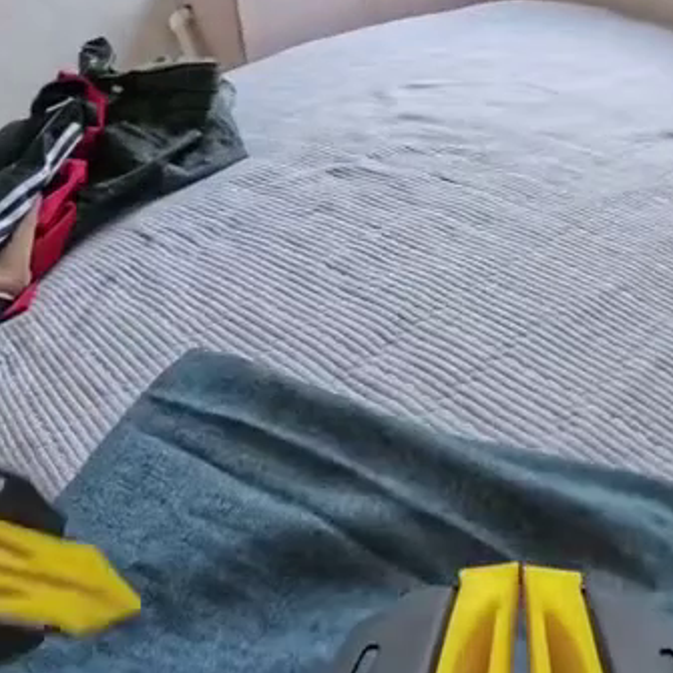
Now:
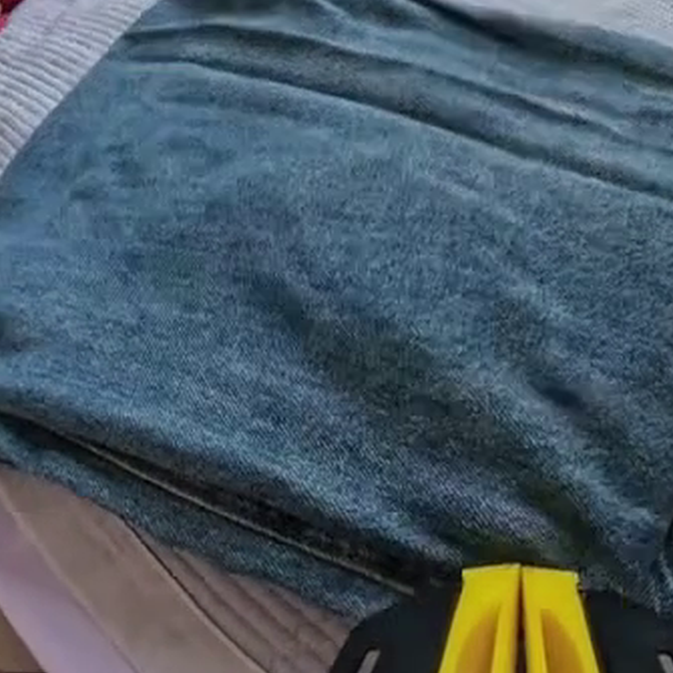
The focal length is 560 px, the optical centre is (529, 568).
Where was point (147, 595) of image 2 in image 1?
out of view
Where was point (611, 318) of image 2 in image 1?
out of view
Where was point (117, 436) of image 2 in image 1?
out of view
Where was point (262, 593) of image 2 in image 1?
out of view
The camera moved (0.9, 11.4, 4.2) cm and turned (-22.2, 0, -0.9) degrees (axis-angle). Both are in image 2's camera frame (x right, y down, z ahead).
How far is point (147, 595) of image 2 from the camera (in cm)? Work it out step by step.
Same point in image 1: out of view, so can't triangulate
Estimated depth ≈ 20.2 cm
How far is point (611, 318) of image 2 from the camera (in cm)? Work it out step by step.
Same point in image 1: out of view, so can't triangulate
Estimated depth ≈ 17.1 cm
